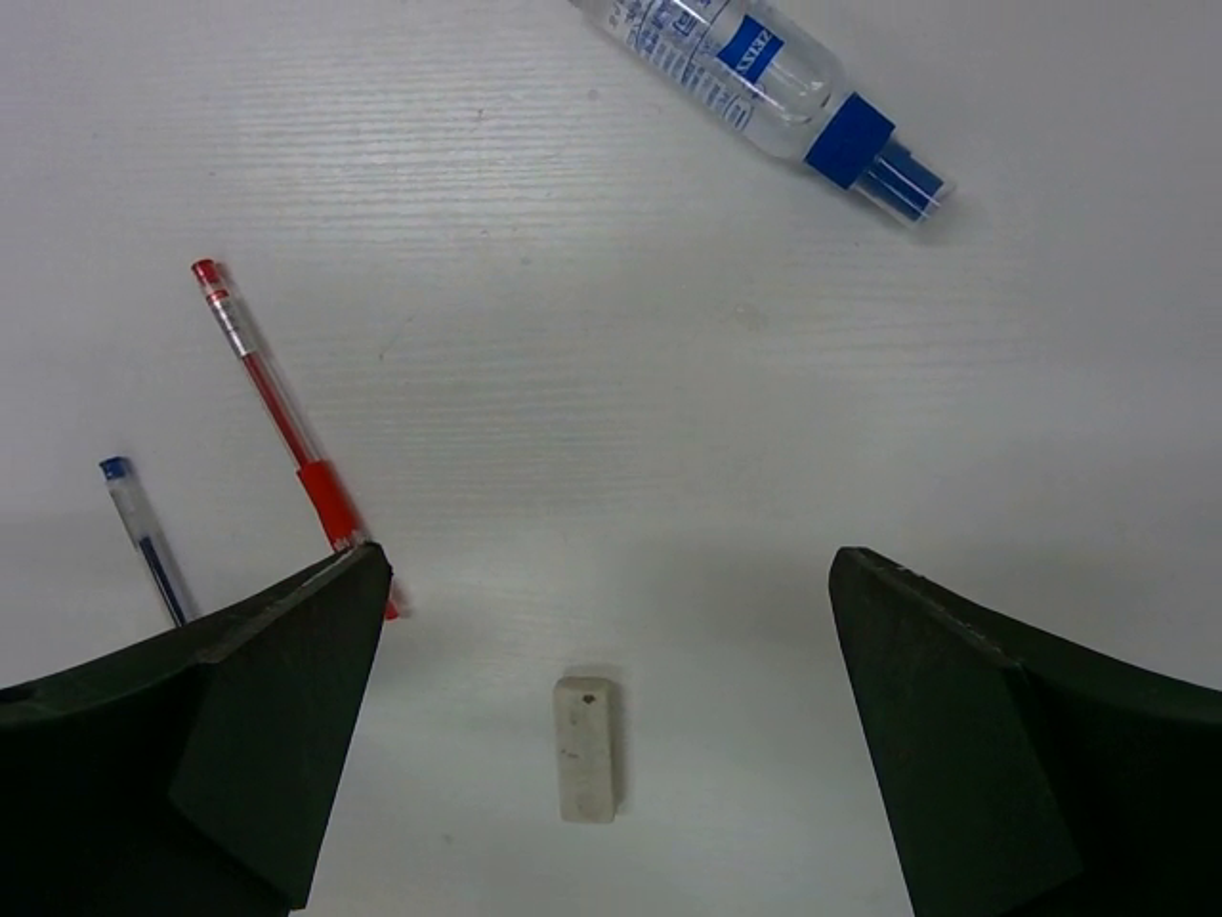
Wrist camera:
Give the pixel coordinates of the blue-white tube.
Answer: (755, 86)
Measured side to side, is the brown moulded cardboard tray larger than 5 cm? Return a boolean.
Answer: I can't tell, because I don't see any brown moulded cardboard tray.
